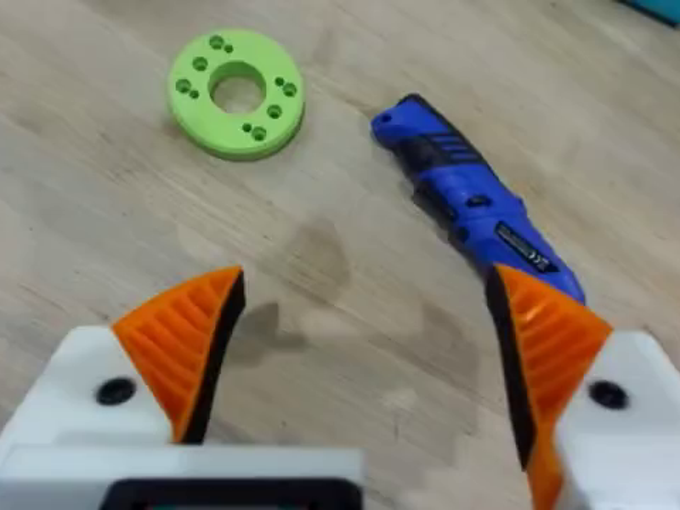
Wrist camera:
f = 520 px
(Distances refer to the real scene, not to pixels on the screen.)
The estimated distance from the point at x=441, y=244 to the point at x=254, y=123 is sixteen centimetres.
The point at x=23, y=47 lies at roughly thirty-five centimetres from the camera.
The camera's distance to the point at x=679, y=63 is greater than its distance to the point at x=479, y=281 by six centimetres.
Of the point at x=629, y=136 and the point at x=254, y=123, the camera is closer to the point at x=254, y=123.
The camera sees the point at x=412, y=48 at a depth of thirty-nine centimetres.
